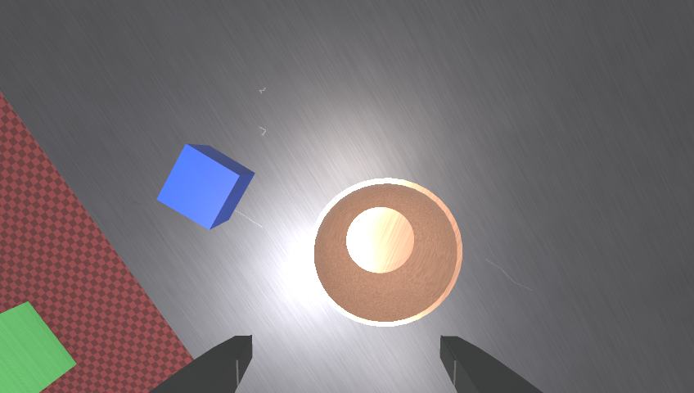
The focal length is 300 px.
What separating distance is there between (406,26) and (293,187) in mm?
128

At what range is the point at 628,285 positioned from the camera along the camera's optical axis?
0.211 metres

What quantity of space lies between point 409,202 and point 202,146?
0.449 feet

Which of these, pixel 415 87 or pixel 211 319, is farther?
pixel 211 319

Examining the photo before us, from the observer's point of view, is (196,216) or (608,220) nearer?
(196,216)

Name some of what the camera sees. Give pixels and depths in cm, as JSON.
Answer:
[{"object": "bowl", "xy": [385, 252], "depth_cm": 20.6}, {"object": "block", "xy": [205, 185], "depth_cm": 17.6}]

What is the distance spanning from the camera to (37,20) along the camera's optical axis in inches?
7.60

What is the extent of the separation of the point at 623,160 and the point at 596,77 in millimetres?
58

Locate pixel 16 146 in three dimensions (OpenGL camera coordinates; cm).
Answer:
(-126.7, 19.0, -114.0)

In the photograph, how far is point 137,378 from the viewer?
1262 mm

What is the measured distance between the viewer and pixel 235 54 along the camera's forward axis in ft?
0.637

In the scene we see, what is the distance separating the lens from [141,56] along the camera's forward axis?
0.195 metres

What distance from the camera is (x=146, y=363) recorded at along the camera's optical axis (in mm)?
1252

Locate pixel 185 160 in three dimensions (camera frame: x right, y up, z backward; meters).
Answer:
(-0.095, 0.021, -0.175)

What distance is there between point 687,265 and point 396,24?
0.262 metres

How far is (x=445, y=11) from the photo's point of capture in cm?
18.9

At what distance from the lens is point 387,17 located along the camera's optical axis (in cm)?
19.0
